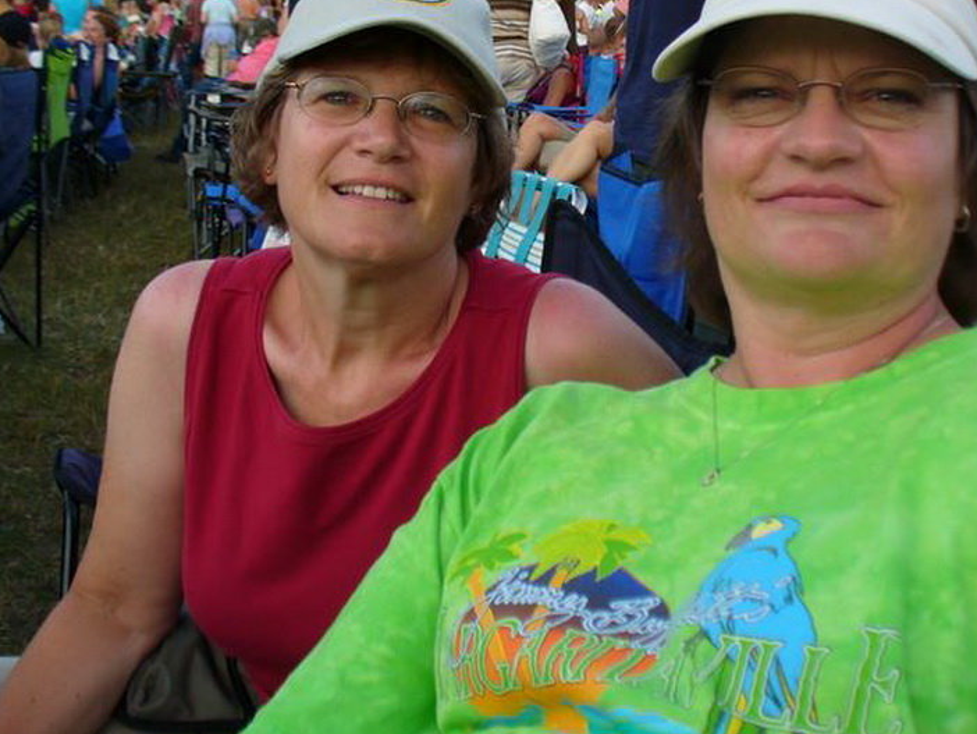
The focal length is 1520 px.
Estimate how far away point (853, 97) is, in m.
0.819
